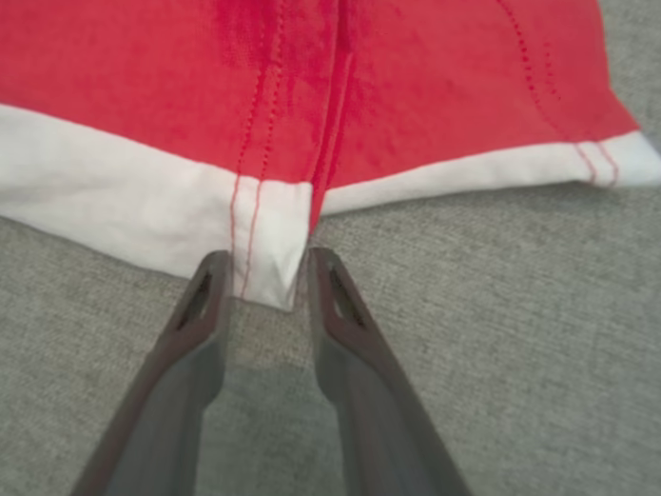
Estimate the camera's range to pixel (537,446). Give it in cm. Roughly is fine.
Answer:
Looks like 11 cm.
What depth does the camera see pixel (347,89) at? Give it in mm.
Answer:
Roughly 108 mm from the viewpoint.
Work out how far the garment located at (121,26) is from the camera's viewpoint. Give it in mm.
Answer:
103 mm from the camera.
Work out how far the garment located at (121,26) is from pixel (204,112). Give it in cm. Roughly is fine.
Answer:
I get 3 cm.
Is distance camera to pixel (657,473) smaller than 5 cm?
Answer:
No
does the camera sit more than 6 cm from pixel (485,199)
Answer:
Yes
